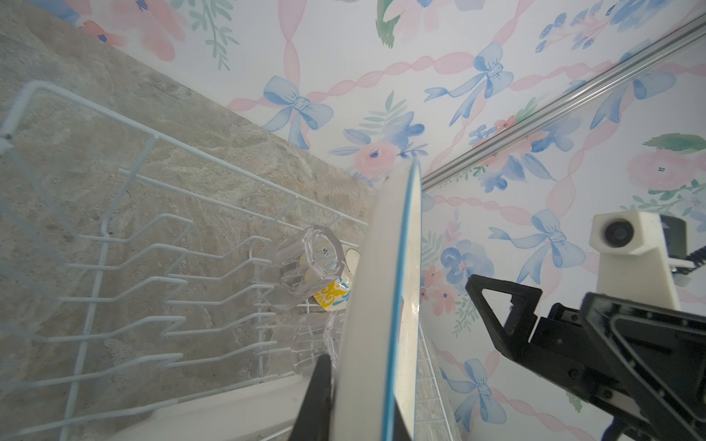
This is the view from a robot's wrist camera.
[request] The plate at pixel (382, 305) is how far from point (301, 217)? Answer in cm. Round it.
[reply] 41cm
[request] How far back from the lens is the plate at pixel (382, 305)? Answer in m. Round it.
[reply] 0.06m
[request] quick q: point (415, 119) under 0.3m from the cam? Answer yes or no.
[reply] No
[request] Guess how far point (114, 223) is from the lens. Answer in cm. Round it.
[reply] 24cm
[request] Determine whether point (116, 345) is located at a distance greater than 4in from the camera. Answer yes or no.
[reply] Yes
